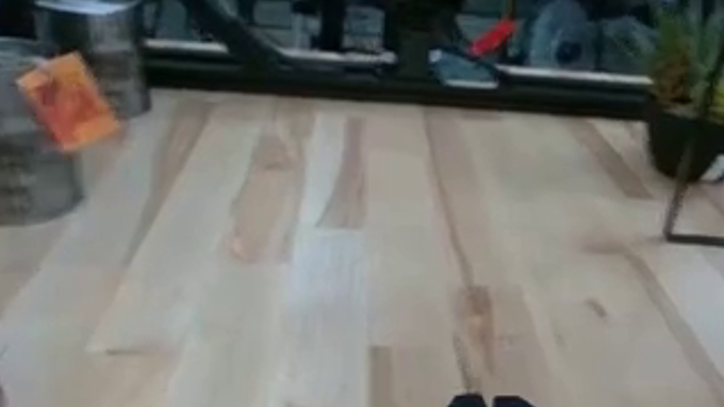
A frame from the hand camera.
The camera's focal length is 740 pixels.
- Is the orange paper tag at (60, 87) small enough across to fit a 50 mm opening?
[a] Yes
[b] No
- a
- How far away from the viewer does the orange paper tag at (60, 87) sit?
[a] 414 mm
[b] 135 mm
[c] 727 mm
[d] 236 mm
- a
